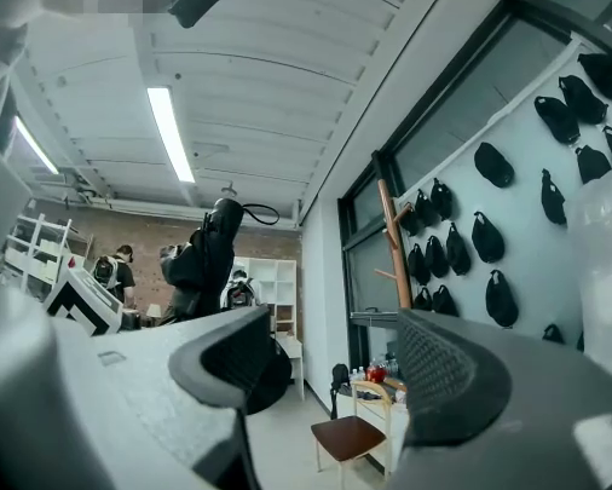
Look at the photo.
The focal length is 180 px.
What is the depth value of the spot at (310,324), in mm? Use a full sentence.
The spot at (310,324) lies at roughly 2430 millimetres from the camera.
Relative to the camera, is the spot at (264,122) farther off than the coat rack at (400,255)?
yes
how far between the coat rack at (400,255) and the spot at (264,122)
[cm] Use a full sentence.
The segment joining the coat rack at (400,255) and the spot at (264,122) has a length of 179.7 centimetres.
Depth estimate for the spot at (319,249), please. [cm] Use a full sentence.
Relative to the camera, the spot at (319,249) sits at a depth of 228.2 centimetres.
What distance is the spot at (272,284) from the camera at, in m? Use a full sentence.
The z-distance from the camera to the spot at (272,284) is 2.793 metres.
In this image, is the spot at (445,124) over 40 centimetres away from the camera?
yes
